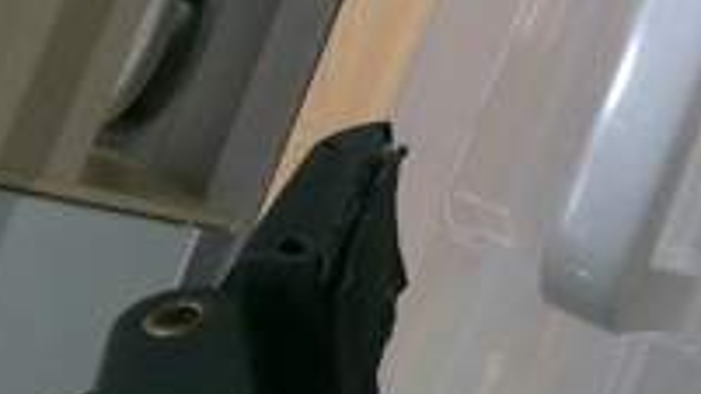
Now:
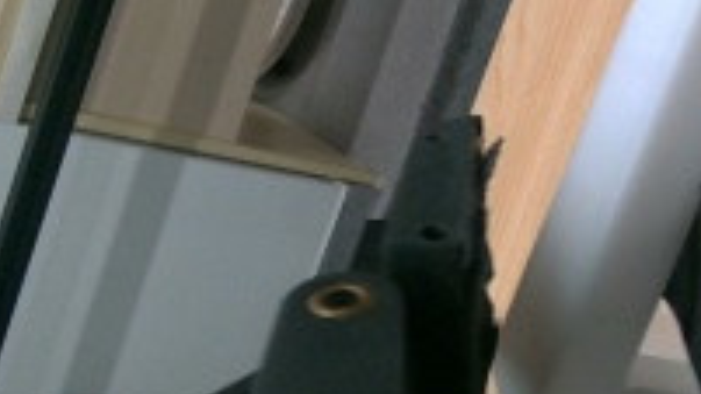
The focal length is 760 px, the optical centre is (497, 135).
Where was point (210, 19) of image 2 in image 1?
[53, 53]
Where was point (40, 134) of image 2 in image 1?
out of view
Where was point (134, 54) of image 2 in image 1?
out of view
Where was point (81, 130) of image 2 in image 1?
out of view
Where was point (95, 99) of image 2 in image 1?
out of view
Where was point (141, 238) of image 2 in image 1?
out of view
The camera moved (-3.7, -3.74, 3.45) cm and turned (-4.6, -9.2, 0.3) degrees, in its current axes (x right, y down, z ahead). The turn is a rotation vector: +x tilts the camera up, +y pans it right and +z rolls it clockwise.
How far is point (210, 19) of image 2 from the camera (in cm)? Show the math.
Match in image 1: (53, 53)
Lens distortion: small
Corrected for the turn = (53, 53) rotated by (4.6, 9.2, -0.3) degrees = (199, 1)
Shift in y = 1 - 19 = -18 px
Pixels from centre = 1 - 135 = -134 px
Depth = (focal length * move down - pixels from centre * move ahead) / shift = (760 * (-3.74) - (-134) * 3.45) / (-18) = (-2842.4 - (-462.3)) / (-18) = -2380.1 / (-18) = 132.2 cm
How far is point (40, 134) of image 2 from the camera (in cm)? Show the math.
Match in image 1: out of view, so can't triangulate
Estimated depth: about 91.3 cm
